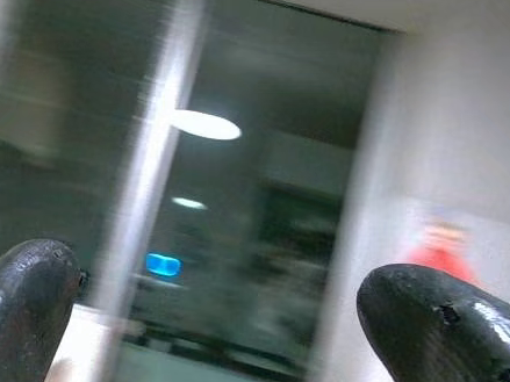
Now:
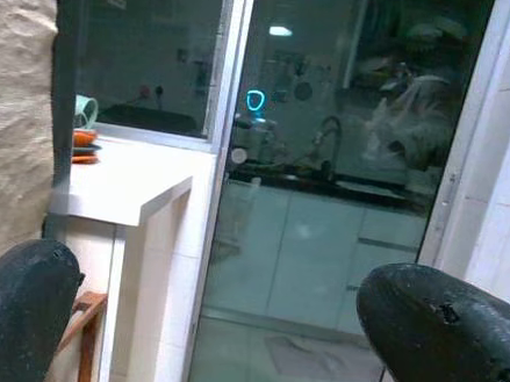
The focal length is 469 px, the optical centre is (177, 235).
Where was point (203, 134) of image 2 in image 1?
[98, 292]
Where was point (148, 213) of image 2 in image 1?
hidden
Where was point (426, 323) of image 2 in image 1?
on the gripper
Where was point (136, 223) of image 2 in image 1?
out of view
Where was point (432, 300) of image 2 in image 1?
on the gripper
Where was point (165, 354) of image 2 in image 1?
out of view
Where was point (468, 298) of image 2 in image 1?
on the gripper
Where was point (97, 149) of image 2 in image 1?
out of view
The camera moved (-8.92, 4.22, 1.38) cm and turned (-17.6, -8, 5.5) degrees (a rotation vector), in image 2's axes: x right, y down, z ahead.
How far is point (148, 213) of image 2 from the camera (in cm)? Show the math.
Same point in image 1: hidden, so can't triangulate
Depth ≈ 77.0 cm
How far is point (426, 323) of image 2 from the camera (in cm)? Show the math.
Same point in image 1: it moves with the camera, so can't triangulate
Depth ≈ 7.7 cm
